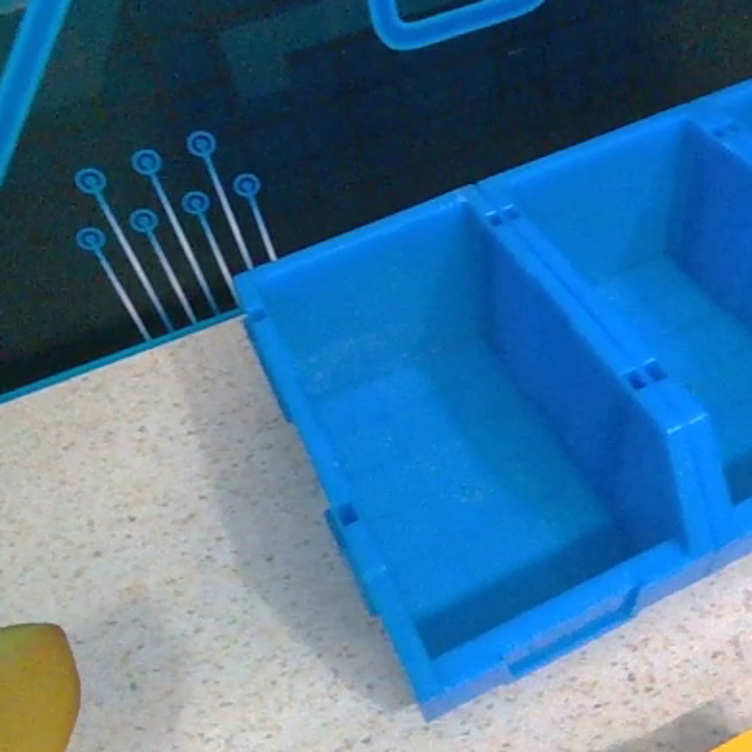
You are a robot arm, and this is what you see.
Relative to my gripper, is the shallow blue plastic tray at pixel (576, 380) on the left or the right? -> Right
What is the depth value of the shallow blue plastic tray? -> 387 mm
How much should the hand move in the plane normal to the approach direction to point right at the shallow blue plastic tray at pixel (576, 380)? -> Right: 69 mm and down: 97 mm
